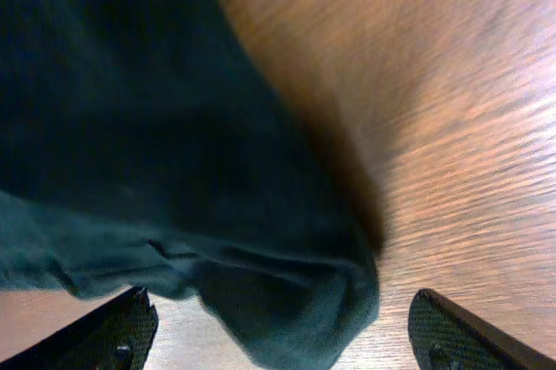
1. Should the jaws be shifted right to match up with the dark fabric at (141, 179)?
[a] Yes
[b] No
b
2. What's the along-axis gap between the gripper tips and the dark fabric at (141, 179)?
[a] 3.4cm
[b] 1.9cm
a
